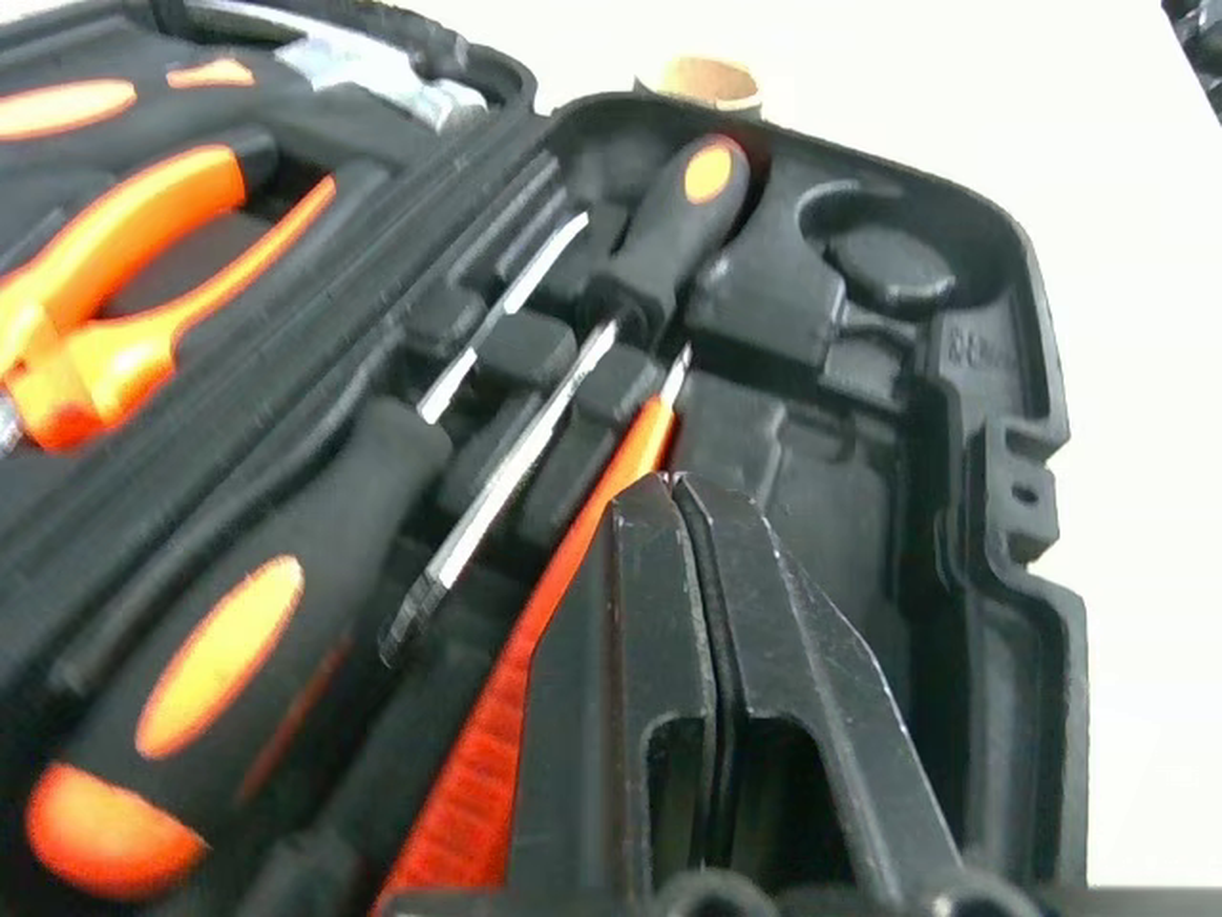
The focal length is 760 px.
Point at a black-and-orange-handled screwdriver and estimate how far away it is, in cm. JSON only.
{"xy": [176, 195], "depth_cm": 16.7}
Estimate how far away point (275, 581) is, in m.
0.112
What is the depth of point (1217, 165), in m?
0.316
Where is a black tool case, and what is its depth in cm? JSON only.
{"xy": [808, 686], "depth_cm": 5.8}
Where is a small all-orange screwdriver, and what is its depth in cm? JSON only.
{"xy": [468, 807], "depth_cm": 9.2}
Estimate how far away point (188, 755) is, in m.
0.098
